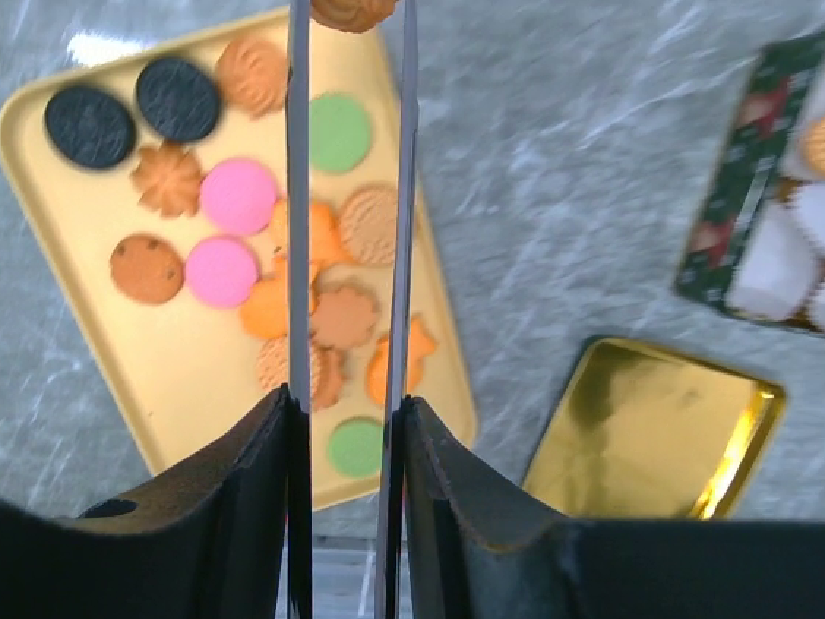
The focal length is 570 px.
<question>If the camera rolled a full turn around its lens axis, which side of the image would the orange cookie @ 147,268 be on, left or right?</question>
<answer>Left</answer>
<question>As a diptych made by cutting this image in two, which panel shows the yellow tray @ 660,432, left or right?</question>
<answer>Right</answer>
